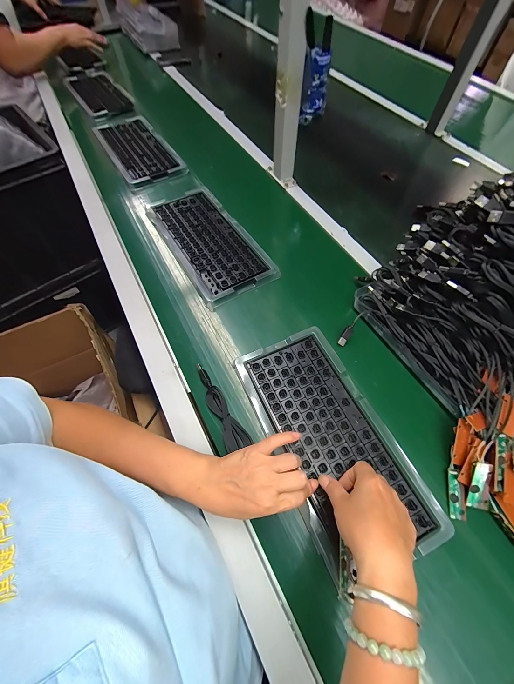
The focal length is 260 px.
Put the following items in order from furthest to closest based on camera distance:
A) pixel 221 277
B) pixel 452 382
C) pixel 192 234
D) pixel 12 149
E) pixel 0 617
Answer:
pixel 12 149, pixel 192 234, pixel 221 277, pixel 452 382, pixel 0 617

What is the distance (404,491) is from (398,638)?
0.168m

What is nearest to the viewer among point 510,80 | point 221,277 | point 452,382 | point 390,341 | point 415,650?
point 415,650

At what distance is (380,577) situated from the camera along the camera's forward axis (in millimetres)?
197

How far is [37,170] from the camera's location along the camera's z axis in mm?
823

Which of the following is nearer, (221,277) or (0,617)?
(0,617)

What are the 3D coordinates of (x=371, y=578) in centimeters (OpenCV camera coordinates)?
(9.3, 19.3, 19.9)

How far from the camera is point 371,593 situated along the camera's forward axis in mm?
195

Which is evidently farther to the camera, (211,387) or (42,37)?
(42,37)

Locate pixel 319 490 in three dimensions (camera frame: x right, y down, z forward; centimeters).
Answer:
(8.1, 19.2, 32.3)

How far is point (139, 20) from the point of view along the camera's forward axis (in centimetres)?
123.1

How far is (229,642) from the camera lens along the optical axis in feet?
0.773

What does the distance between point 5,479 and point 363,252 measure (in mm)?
632

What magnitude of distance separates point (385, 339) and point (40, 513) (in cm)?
46.3

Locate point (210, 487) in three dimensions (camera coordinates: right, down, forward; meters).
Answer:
(-0.051, 0.166, 0.288)

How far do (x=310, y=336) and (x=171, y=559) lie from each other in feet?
1.110

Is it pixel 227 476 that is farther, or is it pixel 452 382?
pixel 452 382

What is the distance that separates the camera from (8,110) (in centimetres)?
99.0

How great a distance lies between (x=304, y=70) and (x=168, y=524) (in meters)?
0.778

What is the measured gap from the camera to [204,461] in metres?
0.308

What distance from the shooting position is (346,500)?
26.3 centimetres

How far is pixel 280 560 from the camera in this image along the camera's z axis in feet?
1.309

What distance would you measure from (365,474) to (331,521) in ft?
0.253
